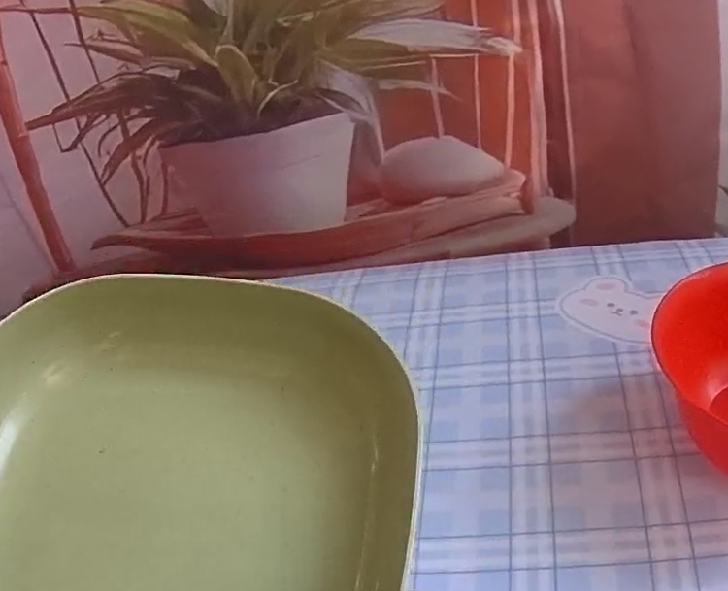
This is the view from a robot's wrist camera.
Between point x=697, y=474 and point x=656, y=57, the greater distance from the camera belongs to point x=656, y=57.
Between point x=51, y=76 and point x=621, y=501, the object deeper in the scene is point x=51, y=76.
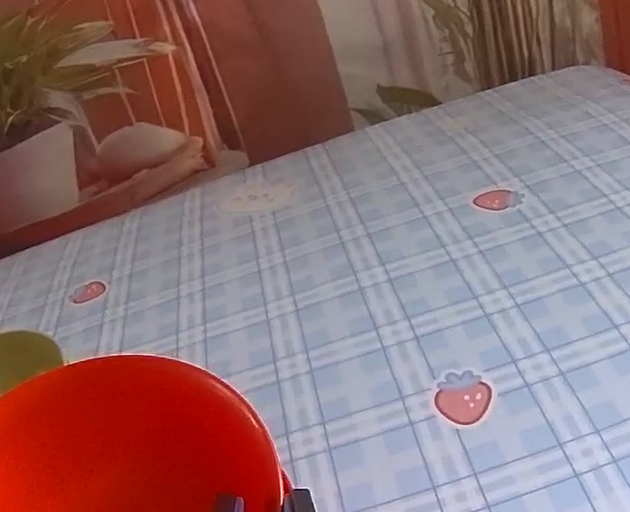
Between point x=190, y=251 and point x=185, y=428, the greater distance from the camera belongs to point x=190, y=251.
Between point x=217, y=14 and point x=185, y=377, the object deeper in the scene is point x=217, y=14.
